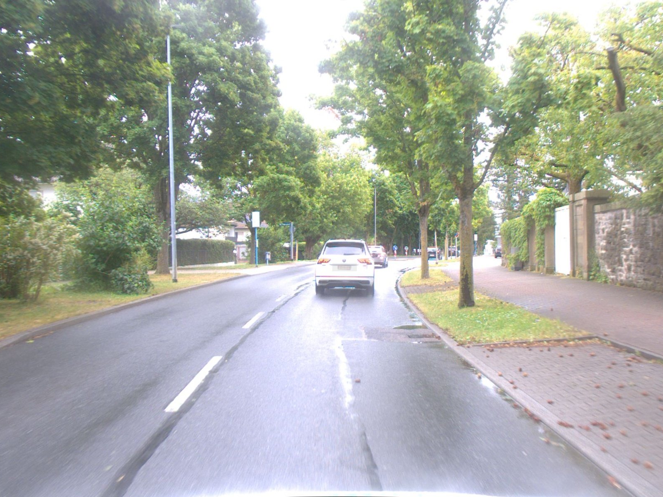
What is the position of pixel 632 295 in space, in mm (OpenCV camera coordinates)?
(6671, 999, 14760)

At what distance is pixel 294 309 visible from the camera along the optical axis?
1612 centimetres

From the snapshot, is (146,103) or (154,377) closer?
(154,377)

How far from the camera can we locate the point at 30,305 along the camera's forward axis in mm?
14904

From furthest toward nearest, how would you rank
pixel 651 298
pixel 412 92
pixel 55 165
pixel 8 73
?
pixel 412 92 → pixel 651 298 → pixel 55 165 → pixel 8 73

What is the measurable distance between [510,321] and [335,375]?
5043 millimetres

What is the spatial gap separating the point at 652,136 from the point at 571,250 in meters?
7.62

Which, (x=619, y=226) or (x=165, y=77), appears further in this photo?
(x=619, y=226)

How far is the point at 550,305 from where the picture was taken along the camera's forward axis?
14072 mm

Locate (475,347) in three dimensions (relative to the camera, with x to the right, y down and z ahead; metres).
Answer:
(2.20, 1.44, 10.18)

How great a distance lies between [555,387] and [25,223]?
13.7 meters

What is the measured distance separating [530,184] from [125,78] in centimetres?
2055

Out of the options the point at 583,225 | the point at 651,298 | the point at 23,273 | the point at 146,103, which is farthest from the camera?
the point at 583,225

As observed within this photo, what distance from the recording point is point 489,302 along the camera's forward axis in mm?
15473

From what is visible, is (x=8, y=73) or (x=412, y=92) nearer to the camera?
(x=8, y=73)

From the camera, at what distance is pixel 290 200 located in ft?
170

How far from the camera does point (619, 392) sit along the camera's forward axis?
22.1 ft

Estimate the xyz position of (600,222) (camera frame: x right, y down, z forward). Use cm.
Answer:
(757, -70, 1873)

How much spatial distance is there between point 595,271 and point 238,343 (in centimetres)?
1230

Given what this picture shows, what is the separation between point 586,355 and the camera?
865cm

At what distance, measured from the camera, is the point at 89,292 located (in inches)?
720

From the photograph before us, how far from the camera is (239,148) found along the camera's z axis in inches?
1105

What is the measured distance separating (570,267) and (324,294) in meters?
8.53
